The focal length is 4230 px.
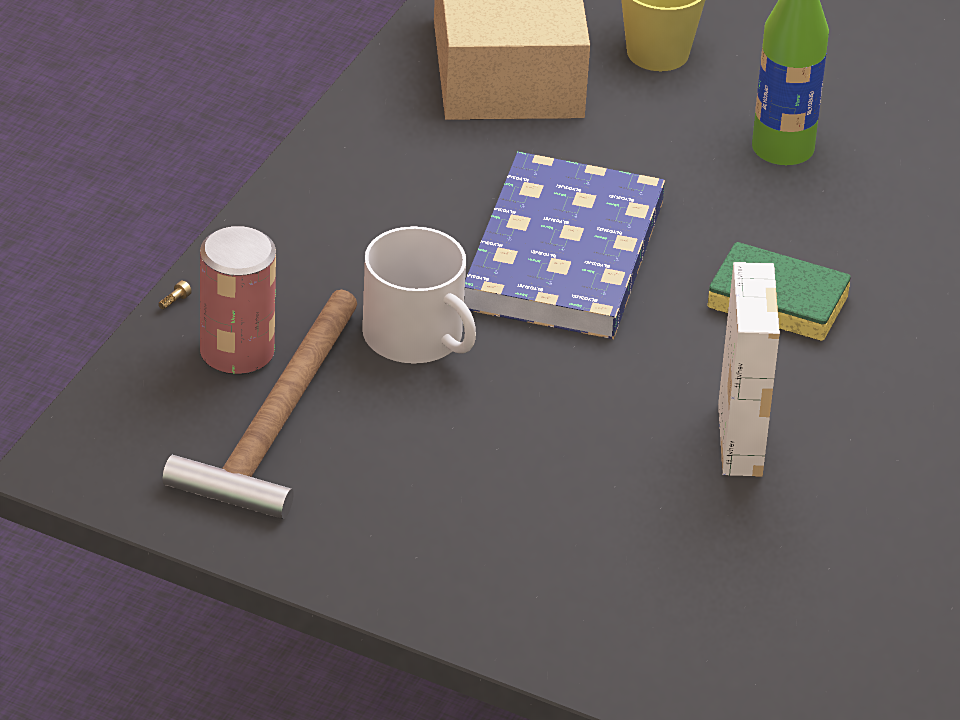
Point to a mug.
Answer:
(416, 296)

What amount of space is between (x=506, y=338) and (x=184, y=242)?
1207 mm

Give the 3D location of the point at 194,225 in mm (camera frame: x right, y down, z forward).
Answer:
(-335, -158, 4964)

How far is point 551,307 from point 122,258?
3.983 ft

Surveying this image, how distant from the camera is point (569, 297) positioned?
3.80 metres

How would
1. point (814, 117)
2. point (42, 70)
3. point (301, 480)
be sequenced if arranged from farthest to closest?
1. point (42, 70)
2. point (814, 117)
3. point (301, 480)

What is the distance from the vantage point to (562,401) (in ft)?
12.25

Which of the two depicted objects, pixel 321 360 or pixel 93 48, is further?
pixel 93 48

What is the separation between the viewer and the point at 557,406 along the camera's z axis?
372.9cm

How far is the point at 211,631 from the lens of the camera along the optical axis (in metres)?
4.45

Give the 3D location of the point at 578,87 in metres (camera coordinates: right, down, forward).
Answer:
(0.094, -0.259, 4.022)

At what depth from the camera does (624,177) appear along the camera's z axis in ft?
12.92

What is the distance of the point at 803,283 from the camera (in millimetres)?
3833

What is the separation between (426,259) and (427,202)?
0.15 metres

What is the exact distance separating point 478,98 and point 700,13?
23.8 centimetres

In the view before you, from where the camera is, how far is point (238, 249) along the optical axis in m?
3.68

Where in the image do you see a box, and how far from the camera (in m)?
(512, 58), 3.993 m

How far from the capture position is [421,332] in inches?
147.32
